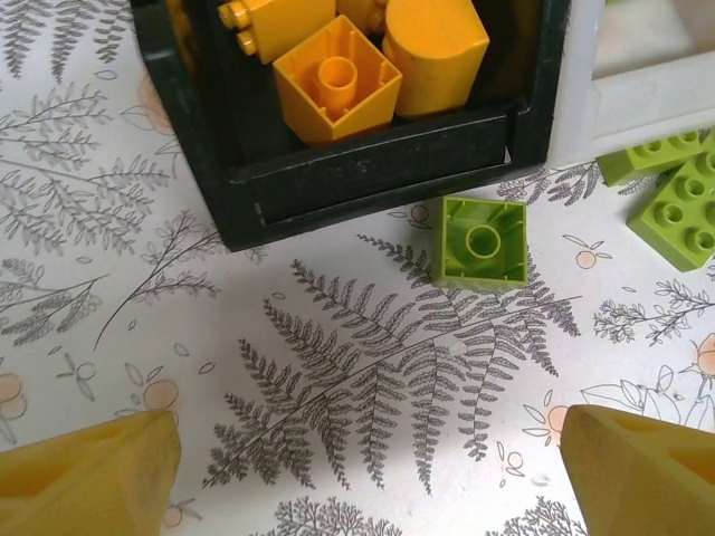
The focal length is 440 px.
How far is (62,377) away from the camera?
0.540ft

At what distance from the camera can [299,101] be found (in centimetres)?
14.9

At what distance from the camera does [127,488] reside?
7.5cm

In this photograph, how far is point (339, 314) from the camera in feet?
0.573

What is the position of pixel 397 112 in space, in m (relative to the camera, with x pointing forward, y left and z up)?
(0.183, -0.015, 0.066)

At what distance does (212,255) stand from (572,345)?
151mm

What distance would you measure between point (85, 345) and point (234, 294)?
60 mm

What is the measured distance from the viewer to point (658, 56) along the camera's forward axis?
8.08 inches

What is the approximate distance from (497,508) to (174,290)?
15.0 centimetres

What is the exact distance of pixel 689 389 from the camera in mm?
175

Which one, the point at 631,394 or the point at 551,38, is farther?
the point at 631,394

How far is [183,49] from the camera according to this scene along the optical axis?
0.112 metres

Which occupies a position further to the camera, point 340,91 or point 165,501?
point 340,91

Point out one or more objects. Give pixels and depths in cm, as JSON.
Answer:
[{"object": "bare table", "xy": [169, 336], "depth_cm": 17.0}, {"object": "lone brick", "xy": [483, 237], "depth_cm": 16.6}]

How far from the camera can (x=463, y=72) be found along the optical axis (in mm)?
155

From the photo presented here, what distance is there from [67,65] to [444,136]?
6.76 inches

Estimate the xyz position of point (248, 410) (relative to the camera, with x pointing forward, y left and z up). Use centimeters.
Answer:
(16.5, 4.3, -5.4)

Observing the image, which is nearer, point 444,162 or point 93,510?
point 93,510
